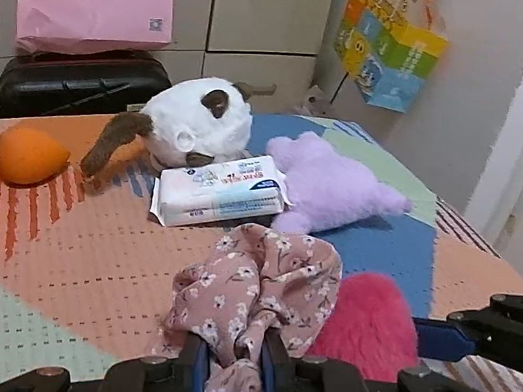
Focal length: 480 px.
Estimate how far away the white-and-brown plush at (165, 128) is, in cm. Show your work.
Real size ≈ 5.4 cm
Opposite edges: (162, 91), (169, 168)
Size in pixels = √((169 - 162)² + (168 - 91)²) = 77 px
Depth = focal length · real size / size in pixels = 480 · 5.4 / 77 = 33.7 cm
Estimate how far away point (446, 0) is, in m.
0.82
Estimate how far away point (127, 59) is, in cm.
93.3
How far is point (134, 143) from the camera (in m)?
0.39
